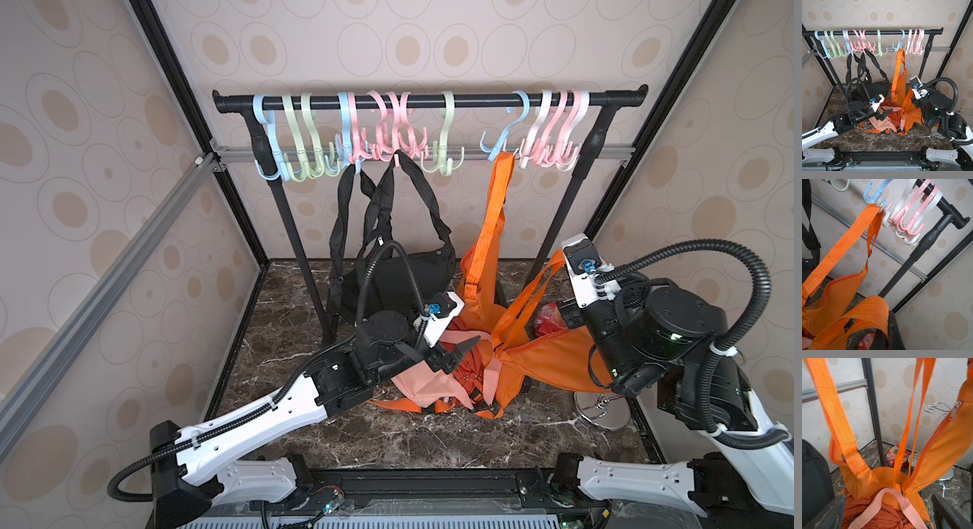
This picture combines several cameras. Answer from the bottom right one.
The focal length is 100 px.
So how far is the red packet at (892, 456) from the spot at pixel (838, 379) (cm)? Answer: 52.4 centimeters
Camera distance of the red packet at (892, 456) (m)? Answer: 0.626 meters
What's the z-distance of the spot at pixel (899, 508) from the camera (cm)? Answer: 36.8 centimeters
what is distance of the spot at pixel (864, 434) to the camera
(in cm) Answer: 83.6 centimeters
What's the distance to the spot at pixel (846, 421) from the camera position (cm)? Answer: 16.4 centimeters
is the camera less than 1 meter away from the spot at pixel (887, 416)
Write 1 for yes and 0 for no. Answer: 1
